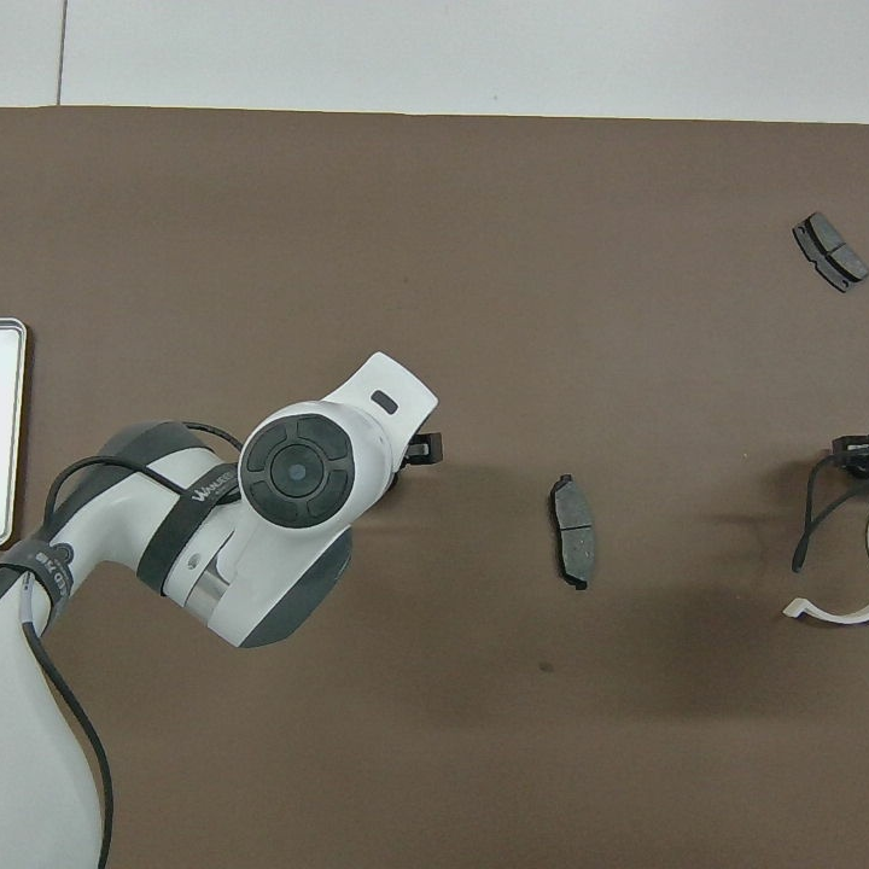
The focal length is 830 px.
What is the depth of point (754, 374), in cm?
89.2
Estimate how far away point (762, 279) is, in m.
0.898
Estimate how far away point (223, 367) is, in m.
0.890
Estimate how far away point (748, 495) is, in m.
0.874
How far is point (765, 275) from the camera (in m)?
0.898
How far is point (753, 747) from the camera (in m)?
0.843
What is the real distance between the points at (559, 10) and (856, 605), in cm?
73.6
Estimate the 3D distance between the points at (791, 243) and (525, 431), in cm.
36.0
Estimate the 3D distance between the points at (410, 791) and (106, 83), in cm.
83.3
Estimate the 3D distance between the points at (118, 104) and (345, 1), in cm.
28.6
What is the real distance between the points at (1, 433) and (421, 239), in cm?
49.0
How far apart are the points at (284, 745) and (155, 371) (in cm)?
41.2
